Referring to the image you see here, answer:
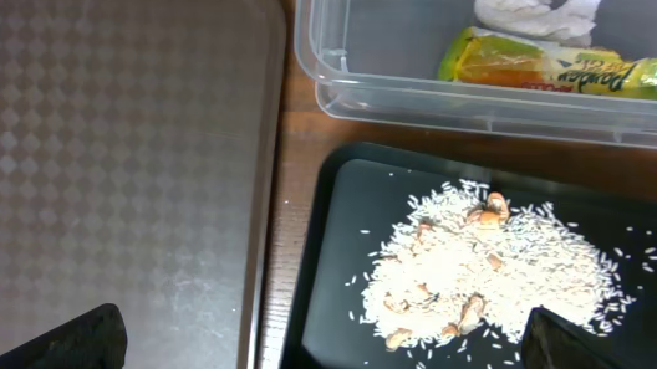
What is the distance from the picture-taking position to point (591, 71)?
0.812 feet

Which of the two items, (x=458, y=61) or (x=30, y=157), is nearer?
(x=458, y=61)

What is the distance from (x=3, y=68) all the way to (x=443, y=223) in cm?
33.8

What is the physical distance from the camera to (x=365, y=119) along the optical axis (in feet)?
0.907

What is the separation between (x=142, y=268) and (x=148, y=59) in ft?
0.501

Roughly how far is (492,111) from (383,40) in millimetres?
85

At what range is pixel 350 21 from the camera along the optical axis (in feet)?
0.906

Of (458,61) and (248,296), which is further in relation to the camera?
(248,296)

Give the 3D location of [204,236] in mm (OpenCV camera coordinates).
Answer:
(-90, 38, 289)

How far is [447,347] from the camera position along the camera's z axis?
28.2cm

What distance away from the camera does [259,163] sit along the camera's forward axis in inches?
11.19

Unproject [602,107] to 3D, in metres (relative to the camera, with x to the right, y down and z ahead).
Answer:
(0.119, -0.033, 0.178)

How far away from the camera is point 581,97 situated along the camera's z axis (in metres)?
0.177

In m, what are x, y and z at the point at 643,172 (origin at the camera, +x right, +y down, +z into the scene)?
(0.211, -0.008, 0.273)

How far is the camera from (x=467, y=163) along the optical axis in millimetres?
259

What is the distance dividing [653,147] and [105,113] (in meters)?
0.377

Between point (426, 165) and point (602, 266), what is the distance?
13.8 centimetres

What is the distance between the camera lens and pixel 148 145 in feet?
0.947

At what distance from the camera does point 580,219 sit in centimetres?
27.4

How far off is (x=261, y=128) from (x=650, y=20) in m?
0.266

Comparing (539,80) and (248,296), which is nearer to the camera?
(539,80)
